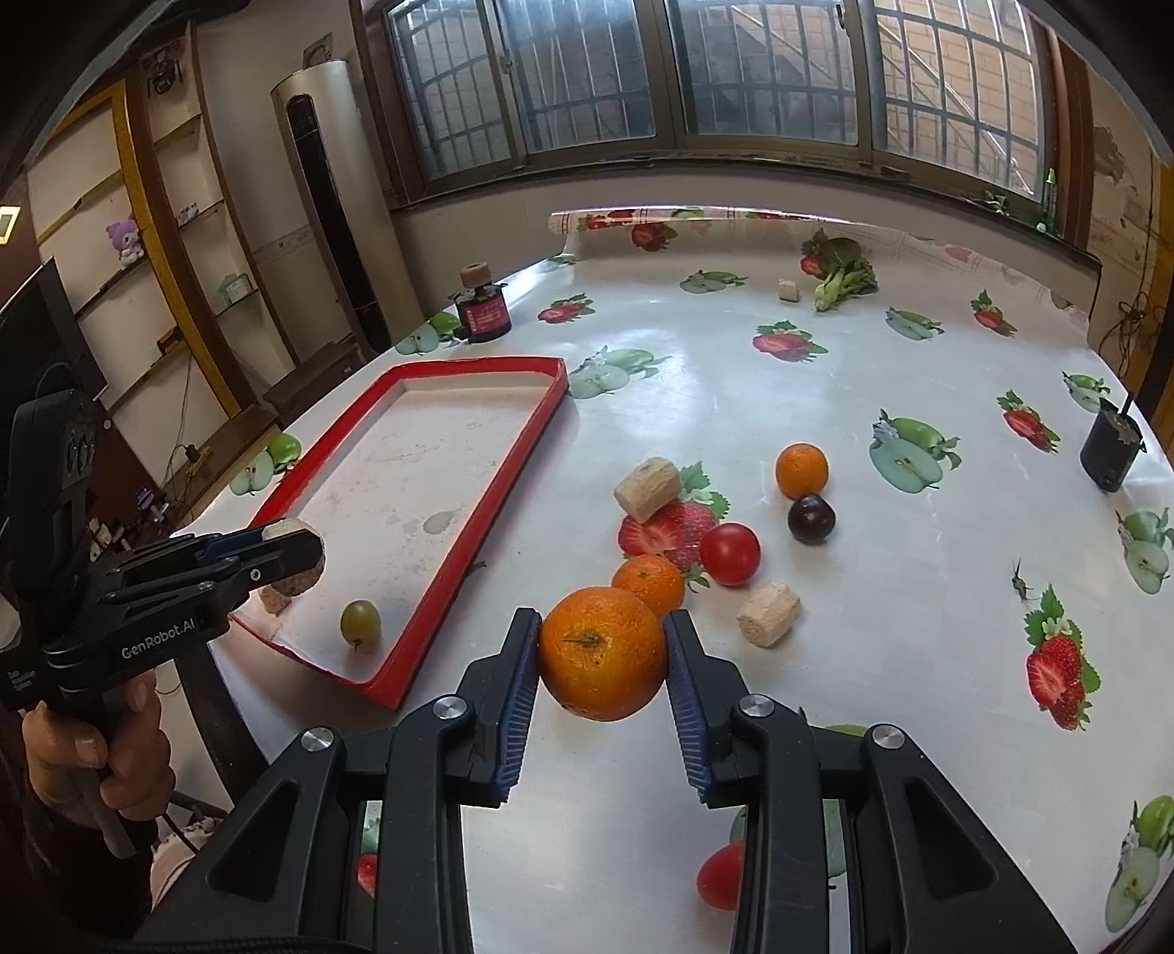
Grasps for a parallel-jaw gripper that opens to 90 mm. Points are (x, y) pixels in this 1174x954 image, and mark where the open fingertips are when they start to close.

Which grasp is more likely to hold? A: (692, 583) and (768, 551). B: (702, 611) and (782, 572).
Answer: A

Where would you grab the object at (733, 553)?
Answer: [[680, 576], [776, 554]]

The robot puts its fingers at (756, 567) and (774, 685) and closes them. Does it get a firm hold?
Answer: No

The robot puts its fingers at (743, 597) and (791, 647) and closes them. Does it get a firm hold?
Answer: Yes

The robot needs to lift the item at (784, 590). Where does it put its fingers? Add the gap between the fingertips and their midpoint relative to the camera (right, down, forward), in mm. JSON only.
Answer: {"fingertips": [[720, 647], [807, 596]], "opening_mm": 55, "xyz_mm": [83, 57, 208]}

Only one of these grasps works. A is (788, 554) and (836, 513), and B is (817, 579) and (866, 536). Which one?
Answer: A

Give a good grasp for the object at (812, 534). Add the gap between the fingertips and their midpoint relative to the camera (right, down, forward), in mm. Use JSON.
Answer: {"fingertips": [[750, 525], [861, 525]], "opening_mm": 70, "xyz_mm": [121, 12, 242]}

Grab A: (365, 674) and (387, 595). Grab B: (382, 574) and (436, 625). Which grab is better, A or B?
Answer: A

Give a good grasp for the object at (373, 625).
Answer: [[338, 633], [404, 641]]

